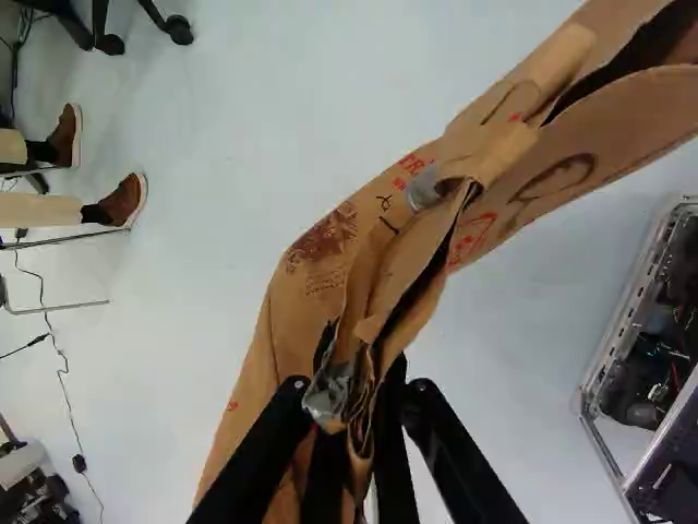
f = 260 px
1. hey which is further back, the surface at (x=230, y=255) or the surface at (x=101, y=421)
the surface at (x=101, y=421)
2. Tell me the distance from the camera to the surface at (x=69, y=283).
1.56 m
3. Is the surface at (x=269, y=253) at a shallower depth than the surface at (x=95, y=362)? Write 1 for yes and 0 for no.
1
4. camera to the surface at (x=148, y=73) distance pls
0.96 m
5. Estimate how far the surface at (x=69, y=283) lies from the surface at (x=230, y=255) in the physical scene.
1.37 m
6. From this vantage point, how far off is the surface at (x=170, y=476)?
1.74 m
